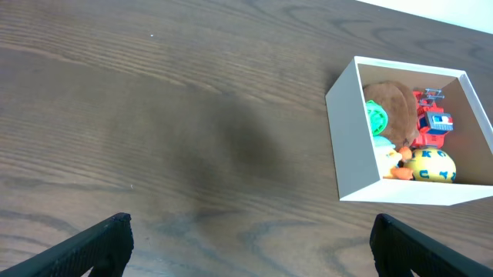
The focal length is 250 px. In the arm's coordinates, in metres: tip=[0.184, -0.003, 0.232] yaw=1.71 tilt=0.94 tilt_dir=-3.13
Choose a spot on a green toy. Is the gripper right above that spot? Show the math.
Green toy: pixel (377, 115)
Spot straight below the gripper: (214, 253)
Offset right in the image ~ 0.210 m
Offset up in the image ~ 0.175 m
Image right, in the arm's axes = (cos(yaw), sin(yaw)) = (cos(1.71), sin(1.71)) = (-0.139, 0.990)
Image up, in the arm's axes = (-sin(yaw), cos(yaw)) = (-0.990, -0.139)
Move = offset right * image right + offset up * image up = 0.210 * (-0.139, 0.990) + 0.175 * (-0.990, -0.139) = (-0.202, 0.184) m
Goal = tip + move = (0.184, -0.003) + (-0.202, 0.184) = (-0.018, 0.181) m
Distance to move = sqrt((-0.202)**2 + 0.184**2) = 0.273 m
Lined up (within 0.02 m)? 0.273 >= 0.02, so no
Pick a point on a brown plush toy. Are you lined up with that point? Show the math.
Brown plush toy: pixel (390, 95)
Spot straight below the gripper: (214, 253)
Offset right in the image ~ 0.236 m
Offset up in the image ~ 0.208 m
Image right, in the arm's axes = (cos(yaw), sin(yaw)) = (cos(1.71), sin(1.71)) = (-0.139, 0.990)
Image up, in the arm's axes = (-sin(yaw), cos(yaw)) = (-0.990, -0.139)
Move = offset right * image right + offset up * image up = 0.236 * (-0.139, 0.990) + 0.208 * (-0.990, -0.139) = (-0.239, 0.205) m
Goal = tip + move = (0.184, -0.003) + (-0.239, 0.205) = (-0.055, 0.202) m
Distance to move = sqrt((-0.239)**2 + 0.205**2) = 0.315 m
Lined up (within 0.02 m)? 0.315 >= 0.02, so no
